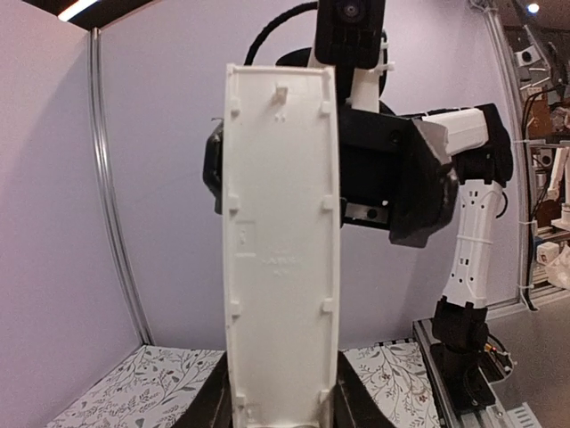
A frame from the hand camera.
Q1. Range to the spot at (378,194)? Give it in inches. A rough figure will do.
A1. 7 in

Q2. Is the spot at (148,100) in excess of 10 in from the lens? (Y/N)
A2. Y

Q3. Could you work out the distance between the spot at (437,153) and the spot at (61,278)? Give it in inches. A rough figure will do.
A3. 29 in

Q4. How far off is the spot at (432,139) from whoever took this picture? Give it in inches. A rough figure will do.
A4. 5 in

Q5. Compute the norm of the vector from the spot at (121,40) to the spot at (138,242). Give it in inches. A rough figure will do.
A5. 23 in

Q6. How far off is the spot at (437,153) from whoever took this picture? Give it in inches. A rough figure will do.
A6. 4 in

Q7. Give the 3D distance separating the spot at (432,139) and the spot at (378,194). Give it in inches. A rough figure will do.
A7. 2 in

